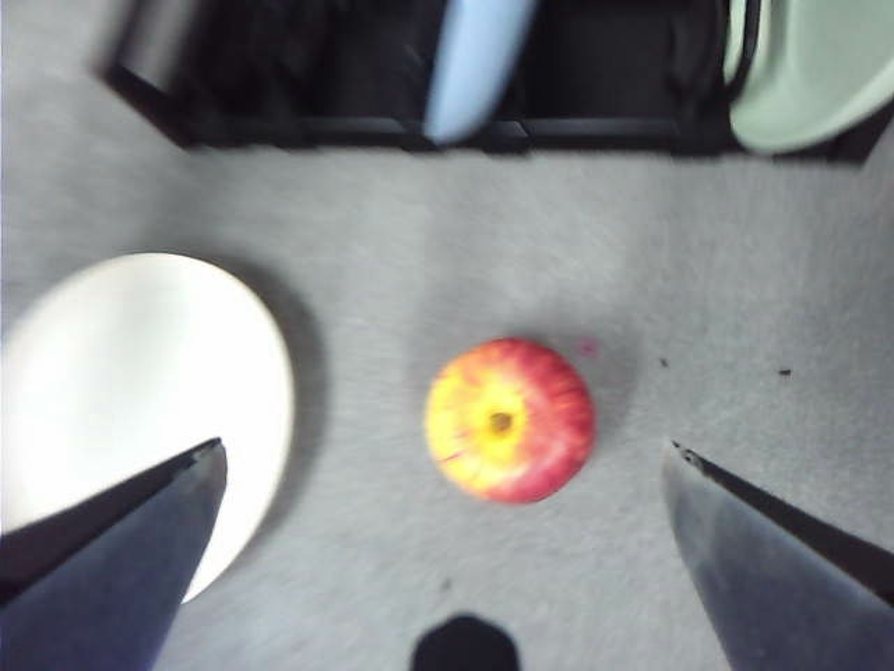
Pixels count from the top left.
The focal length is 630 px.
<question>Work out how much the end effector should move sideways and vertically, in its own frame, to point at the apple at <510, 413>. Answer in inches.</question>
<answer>0.9 inches right / 2.0 inches down</answer>
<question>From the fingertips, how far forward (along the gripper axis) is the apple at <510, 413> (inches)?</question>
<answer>4.4 inches</answer>
